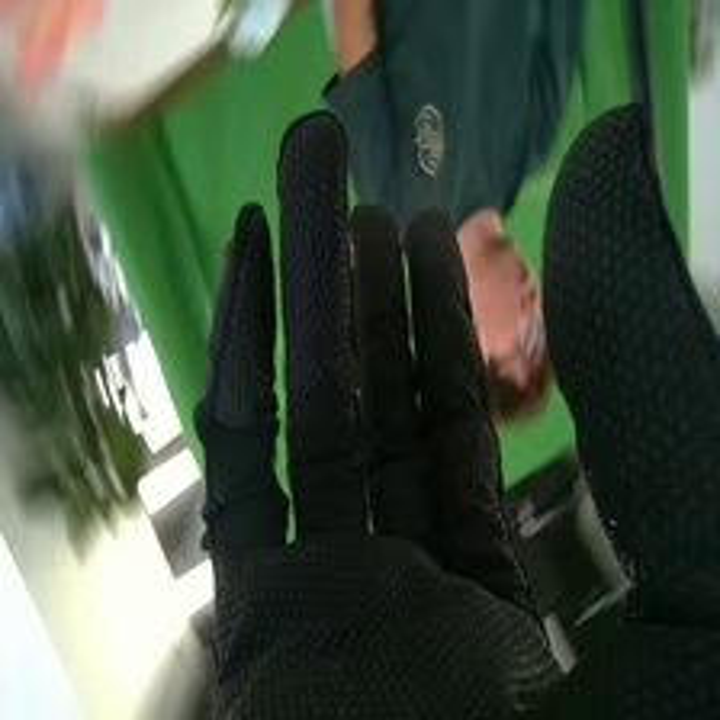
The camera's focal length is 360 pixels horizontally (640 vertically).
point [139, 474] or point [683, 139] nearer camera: point [683, 139]
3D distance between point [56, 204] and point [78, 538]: 1.20m
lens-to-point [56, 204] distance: 2.20m
